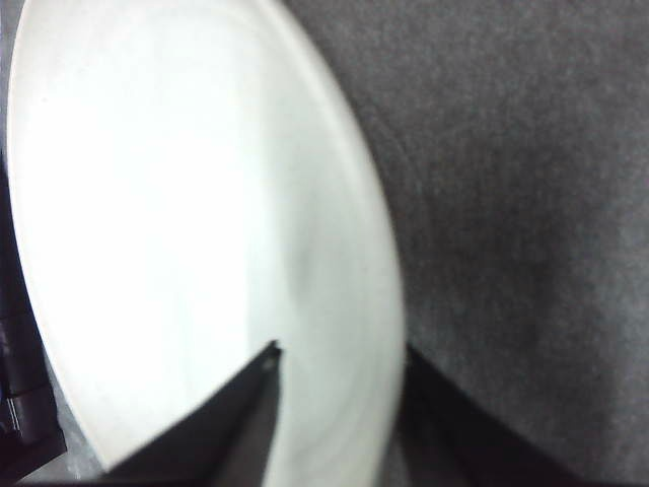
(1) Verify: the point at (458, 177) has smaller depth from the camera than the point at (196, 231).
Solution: yes
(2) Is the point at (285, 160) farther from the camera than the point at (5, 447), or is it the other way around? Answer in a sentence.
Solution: Of the pair the point at (285, 160) and the point at (5, 447), the one farther out is the point at (5, 447).
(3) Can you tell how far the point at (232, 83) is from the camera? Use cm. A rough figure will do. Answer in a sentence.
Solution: In camera coordinates, the point at (232, 83) has a depth of 15 cm.
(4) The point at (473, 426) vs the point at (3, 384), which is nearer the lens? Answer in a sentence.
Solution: The point at (473, 426) and the point at (3, 384) differ in depth, and the closer of them is the point at (473, 426).
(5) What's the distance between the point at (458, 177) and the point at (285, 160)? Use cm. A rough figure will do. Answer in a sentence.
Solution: The straight-line distance between the point at (458, 177) and the point at (285, 160) is 6 cm.
